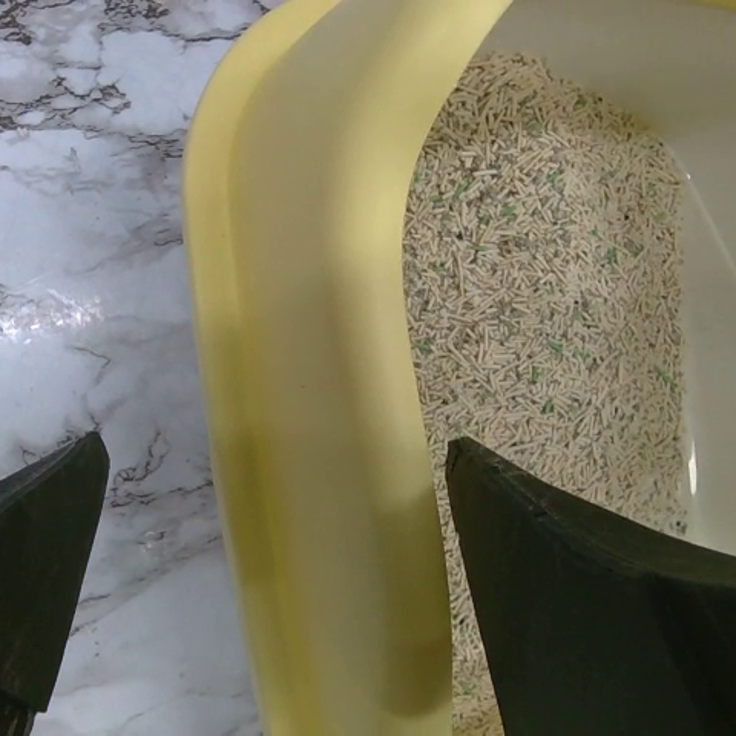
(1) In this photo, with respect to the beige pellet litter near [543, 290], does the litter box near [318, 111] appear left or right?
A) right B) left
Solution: B
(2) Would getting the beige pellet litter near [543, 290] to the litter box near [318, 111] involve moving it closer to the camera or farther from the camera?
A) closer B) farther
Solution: A
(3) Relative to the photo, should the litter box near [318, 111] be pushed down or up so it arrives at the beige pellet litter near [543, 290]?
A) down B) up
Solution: A
